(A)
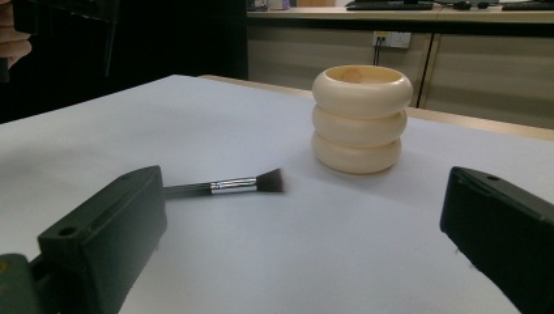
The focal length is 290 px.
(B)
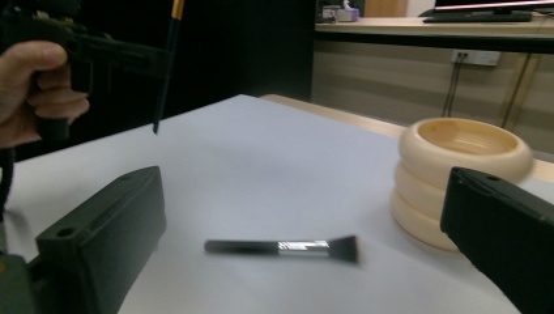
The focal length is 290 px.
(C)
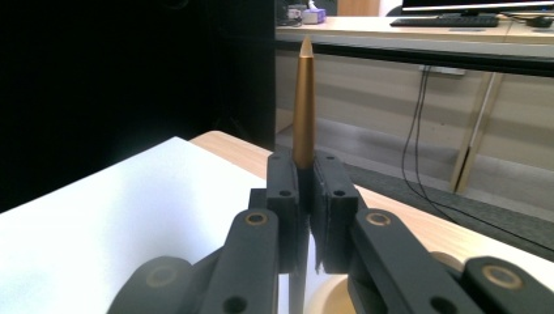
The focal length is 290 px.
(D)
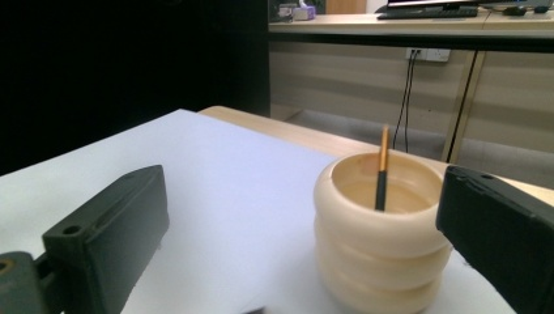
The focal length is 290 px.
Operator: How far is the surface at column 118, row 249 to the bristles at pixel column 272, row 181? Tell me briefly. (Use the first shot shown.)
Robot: It's about 9.0 inches.
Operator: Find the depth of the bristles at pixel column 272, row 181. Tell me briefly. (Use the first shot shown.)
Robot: Depth: 11.4 inches.
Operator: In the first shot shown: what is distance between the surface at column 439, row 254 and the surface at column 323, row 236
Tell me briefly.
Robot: 3.5 inches
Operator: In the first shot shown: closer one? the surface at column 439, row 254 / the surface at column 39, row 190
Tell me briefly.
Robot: the surface at column 439, row 254
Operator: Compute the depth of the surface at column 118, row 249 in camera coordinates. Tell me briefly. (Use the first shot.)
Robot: Close to 2.5 inches.
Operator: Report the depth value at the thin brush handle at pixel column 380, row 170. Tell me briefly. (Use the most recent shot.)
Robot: Around 9.1 inches.
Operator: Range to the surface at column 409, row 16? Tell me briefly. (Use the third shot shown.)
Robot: Looks like 58.3 inches.
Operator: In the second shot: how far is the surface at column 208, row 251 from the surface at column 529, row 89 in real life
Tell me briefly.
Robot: Somewhere around 59.1 inches.
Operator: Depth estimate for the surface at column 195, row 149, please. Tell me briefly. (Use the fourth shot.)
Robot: I'd say 19.1 inches.
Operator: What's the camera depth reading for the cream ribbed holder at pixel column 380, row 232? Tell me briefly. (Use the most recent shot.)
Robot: I'd say 6.9 inches.
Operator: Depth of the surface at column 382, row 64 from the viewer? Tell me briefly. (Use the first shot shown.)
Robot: 58.3 inches.
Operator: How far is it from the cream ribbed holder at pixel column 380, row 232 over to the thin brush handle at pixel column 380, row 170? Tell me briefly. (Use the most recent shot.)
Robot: About 2.7 inches.
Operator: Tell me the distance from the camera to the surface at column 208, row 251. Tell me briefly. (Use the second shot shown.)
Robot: Depth: 11.0 inches.
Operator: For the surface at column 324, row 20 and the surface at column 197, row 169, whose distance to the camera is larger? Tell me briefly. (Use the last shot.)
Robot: The surface at column 324, row 20 is the farther one.
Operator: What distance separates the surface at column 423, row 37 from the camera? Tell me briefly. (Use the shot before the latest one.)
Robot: That's 45.6 inches.
